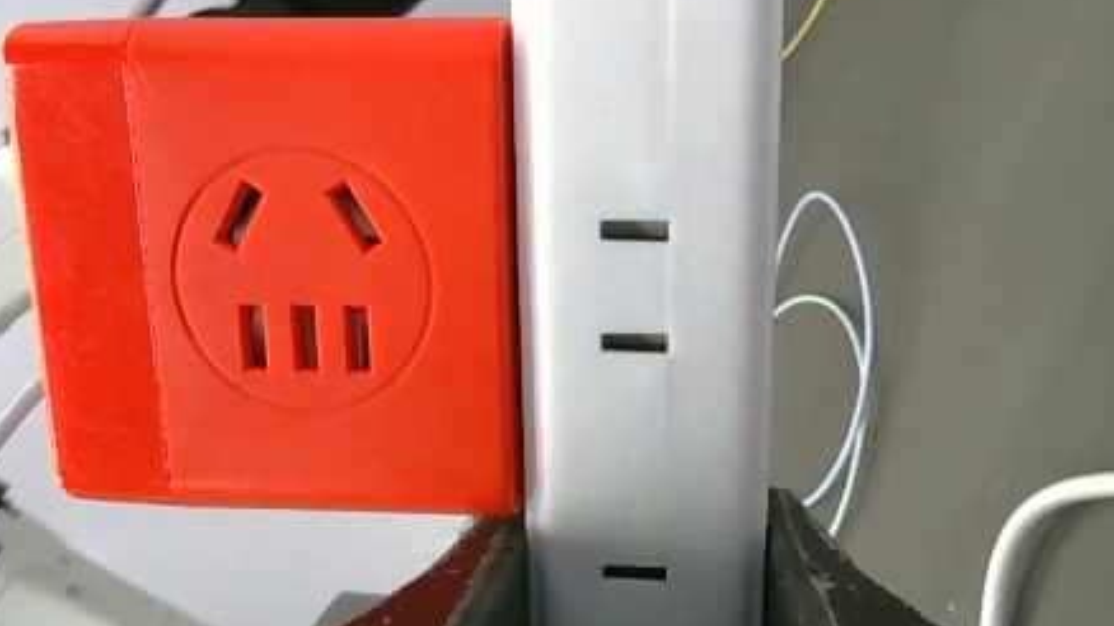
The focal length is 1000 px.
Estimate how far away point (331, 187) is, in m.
0.12
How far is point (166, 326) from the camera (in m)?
0.12
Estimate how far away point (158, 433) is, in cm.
12.6
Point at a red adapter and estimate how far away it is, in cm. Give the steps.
Pixel: (265, 202)
Opposite edges: (257, 22), (270, 505)
Apparent span = sqrt((270 - 257)^2 + (505 - 22)^2) = 483 px
True span: about 5.9 cm
Distance from the camera = focal length * true span / apparent span = 1000 * 5.9 / 483 = 12.2 cm
